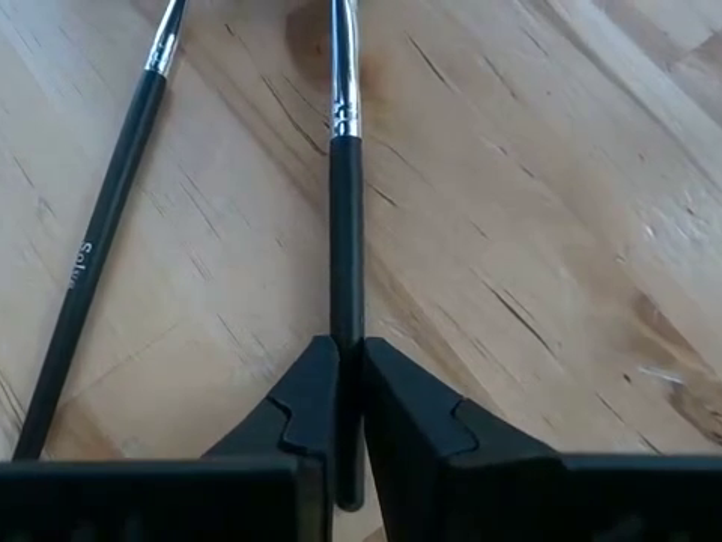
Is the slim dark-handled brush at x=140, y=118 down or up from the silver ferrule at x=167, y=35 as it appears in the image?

Down

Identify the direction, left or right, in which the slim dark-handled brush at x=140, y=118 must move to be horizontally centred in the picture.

Right

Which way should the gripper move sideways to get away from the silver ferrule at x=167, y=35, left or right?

Right

